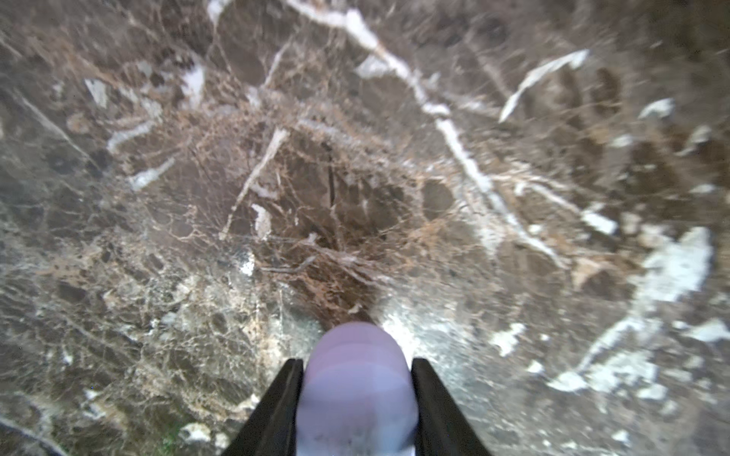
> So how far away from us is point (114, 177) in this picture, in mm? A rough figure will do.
113 millimeters
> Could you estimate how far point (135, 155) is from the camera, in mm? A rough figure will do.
111 millimeters
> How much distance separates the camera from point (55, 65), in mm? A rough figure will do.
104 millimeters
